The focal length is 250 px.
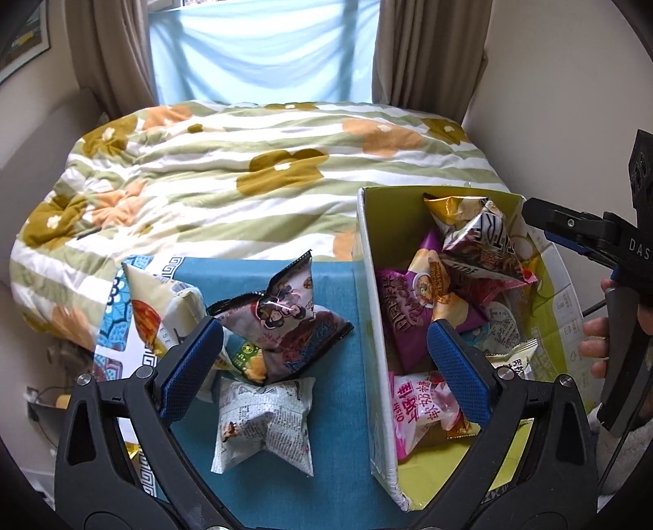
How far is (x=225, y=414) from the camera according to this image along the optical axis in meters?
0.189

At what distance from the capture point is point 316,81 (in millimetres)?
1103

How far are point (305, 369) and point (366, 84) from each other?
137.6 centimetres

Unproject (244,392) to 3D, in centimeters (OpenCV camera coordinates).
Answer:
(-7.8, 13.6, 20.3)

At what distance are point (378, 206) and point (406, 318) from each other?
12.5cm

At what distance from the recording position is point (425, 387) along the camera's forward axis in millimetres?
219

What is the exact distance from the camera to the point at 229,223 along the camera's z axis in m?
0.626

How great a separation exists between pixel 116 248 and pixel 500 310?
36.20 inches

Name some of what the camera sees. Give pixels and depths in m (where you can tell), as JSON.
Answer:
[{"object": "purple crisp bag", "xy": [412, 310], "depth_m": 0.238}, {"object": "teal cloth", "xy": [335, 469]}, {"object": "snack bag", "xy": [159, 310], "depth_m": 0.198}, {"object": "white newsprint-pattern pouch", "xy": [265, 424], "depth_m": 0.182}, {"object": "pink sweet packet", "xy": [420, 408], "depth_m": 0.195}]

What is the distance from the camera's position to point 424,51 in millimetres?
860

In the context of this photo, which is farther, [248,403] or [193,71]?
[193,71]

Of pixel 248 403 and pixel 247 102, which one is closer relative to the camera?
pixel 248 403

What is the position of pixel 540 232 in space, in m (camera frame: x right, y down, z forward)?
(0.293, -0.024, 0.250)

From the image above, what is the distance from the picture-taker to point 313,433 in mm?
228

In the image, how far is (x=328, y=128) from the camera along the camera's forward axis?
0.847 meters

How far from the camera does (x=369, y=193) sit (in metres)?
0.261

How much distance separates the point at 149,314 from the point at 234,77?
132.0 centimetres

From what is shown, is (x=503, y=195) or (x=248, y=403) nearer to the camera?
(x=248, y=403)
